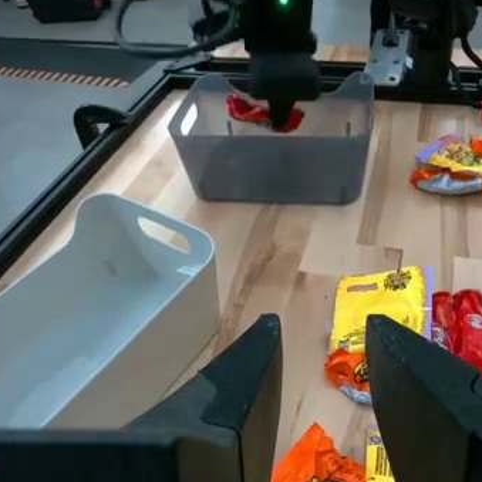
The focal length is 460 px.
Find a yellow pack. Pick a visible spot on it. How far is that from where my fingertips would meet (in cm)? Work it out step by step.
Where the fingertips would meet: at (325, 333), depth ≈ 11.0 cm
Yellow pack: at (390, 293), depth ≈ 35.3 cm
Forward = object depth − fingertip depth = 35.3 − 11.0 = 24.3 cm
Right of the fingertips ≈ 7.2 cm
Down from the fingertips ≈ 1.2 cm
Straight-line distance = √(forward² + right² + down²) = √(24.3² + 7.2² + 1.2²) = 25.4 cm
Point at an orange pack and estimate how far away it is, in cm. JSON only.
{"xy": [317, 477], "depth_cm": 26.4}
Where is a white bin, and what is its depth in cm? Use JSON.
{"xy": [66, 357], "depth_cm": 35.9}
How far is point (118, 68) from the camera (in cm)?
295.6
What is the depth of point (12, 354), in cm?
35.8
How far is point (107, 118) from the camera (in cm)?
58.3
